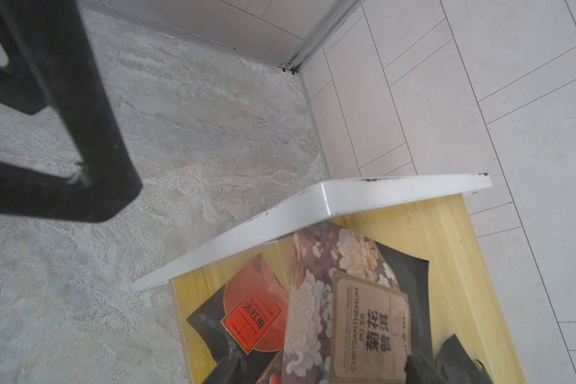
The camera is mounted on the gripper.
To be in line with the tan label, the fingertips should slide 1.6cm right.
Counting only the direction the gripper points, the tan label is ahead of the jaw tips by 1.2cm.
